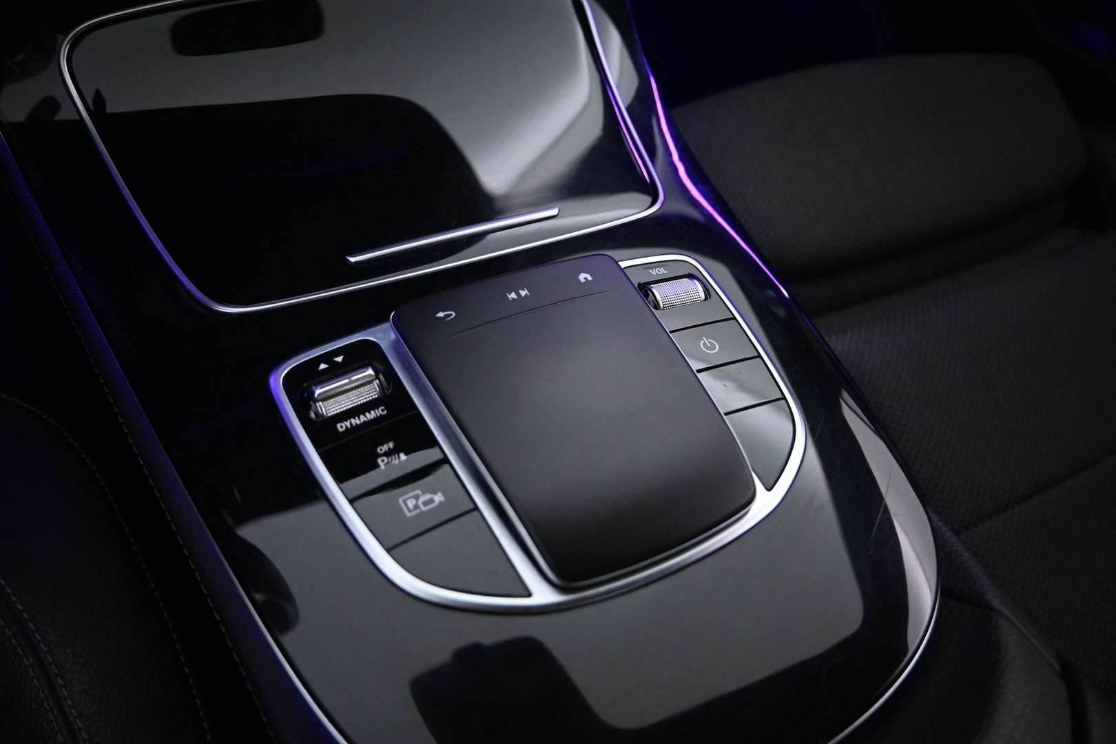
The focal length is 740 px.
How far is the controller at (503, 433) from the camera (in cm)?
24.2
